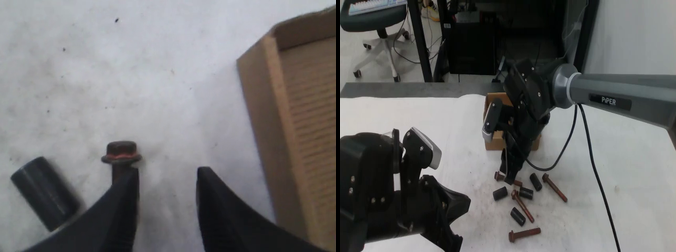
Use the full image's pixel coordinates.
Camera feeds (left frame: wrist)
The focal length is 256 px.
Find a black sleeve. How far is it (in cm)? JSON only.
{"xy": [45, 191], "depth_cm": 12.7}
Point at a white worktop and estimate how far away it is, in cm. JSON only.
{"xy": [132, 63], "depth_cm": 14.7}
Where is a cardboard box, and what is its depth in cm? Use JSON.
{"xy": [262, 120], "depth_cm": 13.1}
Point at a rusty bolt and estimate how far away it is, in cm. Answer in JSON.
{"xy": [121, 152], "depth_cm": 13.0}
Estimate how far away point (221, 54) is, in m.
0.151
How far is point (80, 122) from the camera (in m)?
0.144
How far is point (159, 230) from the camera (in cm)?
14.6
